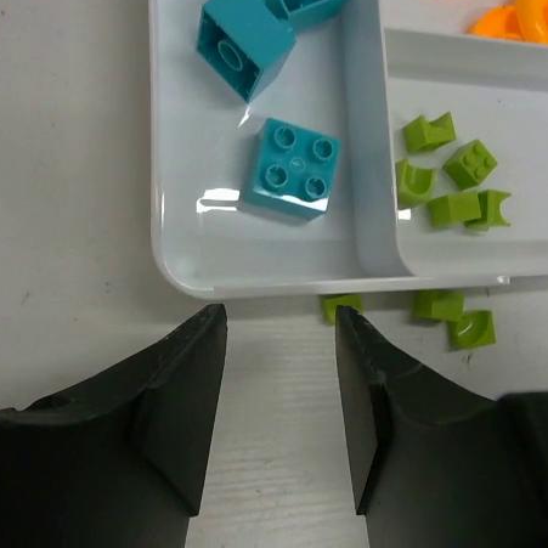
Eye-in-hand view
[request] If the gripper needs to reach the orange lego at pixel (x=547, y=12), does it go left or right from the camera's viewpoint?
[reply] right
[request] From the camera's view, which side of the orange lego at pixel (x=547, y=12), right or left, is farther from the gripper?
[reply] right
